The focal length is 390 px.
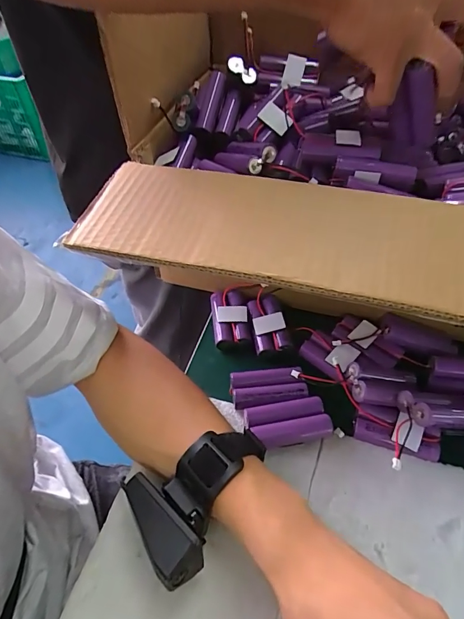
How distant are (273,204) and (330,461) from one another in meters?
0.212

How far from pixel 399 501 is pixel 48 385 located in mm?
283

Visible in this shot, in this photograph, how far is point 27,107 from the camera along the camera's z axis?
178.2 centimetres

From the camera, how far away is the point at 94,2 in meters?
0.229

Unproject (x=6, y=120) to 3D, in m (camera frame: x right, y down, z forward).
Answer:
(-1.107, -0.928, 1.908)

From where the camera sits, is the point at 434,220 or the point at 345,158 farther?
the point at 345,158

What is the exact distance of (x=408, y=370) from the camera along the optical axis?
1.176 feet

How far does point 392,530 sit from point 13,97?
218.7 cm

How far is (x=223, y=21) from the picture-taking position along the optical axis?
409mm

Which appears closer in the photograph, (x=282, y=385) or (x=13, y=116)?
(x=282, y=385)

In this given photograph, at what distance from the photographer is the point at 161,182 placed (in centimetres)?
33.6

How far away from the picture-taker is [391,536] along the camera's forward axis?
0.274 metres

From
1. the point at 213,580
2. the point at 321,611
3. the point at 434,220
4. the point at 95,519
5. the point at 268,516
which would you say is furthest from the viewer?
the point at 95,519

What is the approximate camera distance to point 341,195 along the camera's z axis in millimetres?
294

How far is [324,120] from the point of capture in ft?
1.196

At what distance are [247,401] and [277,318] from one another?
0.094 meters

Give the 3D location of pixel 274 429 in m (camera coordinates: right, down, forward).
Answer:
(0.034, 0.096, 0.312)

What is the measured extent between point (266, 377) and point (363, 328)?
11.2cm

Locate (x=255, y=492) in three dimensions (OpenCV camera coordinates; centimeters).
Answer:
(1.5, 11.4, 24.2)

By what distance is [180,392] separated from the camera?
31.4cm

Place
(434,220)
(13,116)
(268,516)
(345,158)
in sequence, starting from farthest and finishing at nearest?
(13,116), (345,158), (434,220), (268,516)

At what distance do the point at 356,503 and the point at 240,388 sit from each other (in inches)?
4.94

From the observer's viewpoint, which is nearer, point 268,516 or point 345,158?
point 268,516
